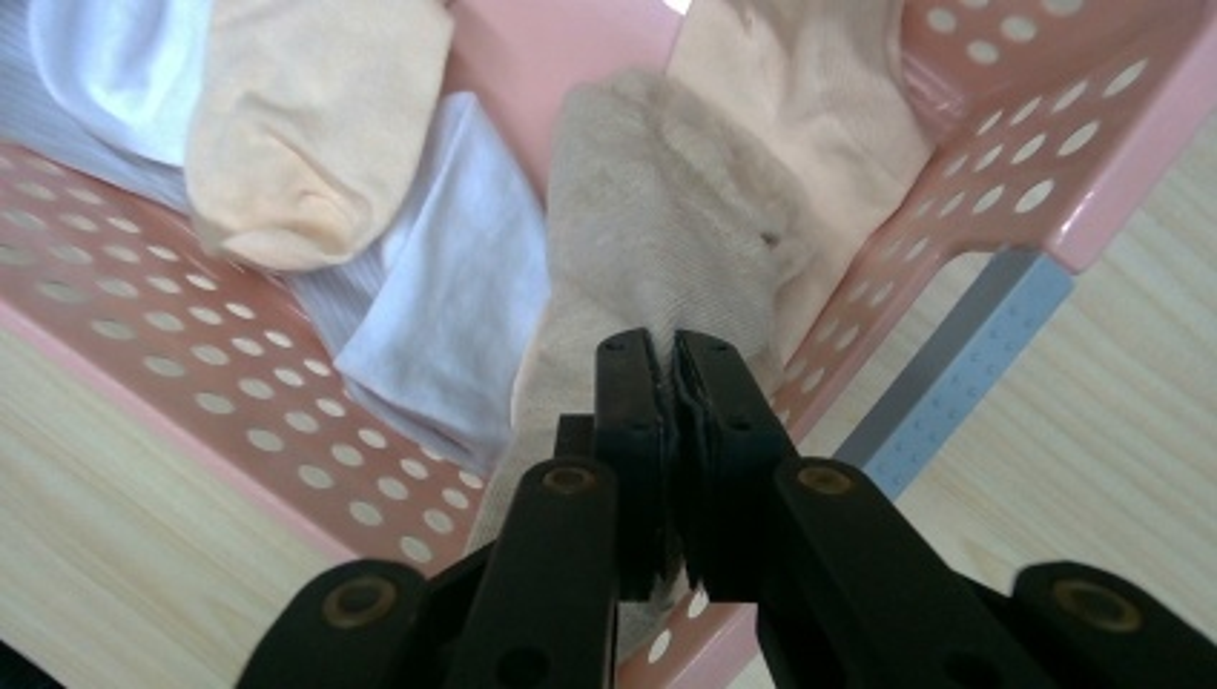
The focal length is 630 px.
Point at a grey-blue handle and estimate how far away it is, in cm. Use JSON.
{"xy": [954, 380], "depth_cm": 12.7}
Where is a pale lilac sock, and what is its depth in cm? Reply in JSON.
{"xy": [443, 271], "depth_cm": 18.2}
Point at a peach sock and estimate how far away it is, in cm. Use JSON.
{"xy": [308, 130], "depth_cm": 18.2}
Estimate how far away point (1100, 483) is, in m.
0.212
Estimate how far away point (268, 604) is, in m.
0.230
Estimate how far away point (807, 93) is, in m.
0.191
